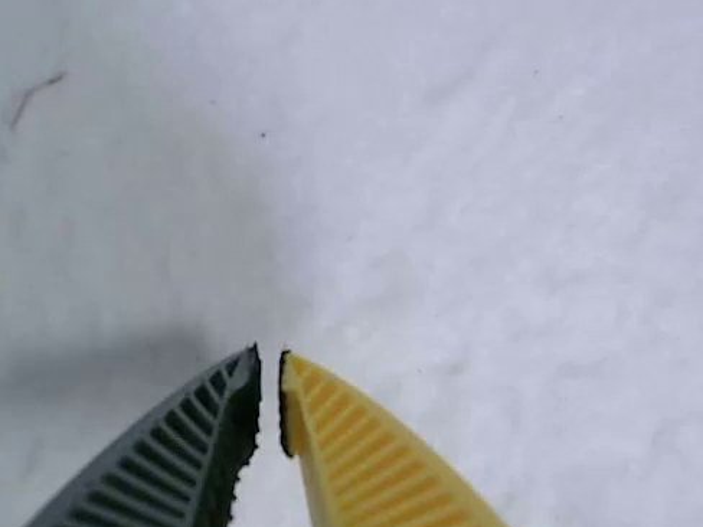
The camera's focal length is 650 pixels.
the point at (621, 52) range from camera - 6.9 inches
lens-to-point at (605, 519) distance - 6.1 inches
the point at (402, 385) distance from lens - 5.8 inches
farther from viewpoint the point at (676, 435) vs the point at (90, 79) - The point at (676, 435)
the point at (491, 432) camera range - 5.9 inches
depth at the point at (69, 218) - 5.2 inches
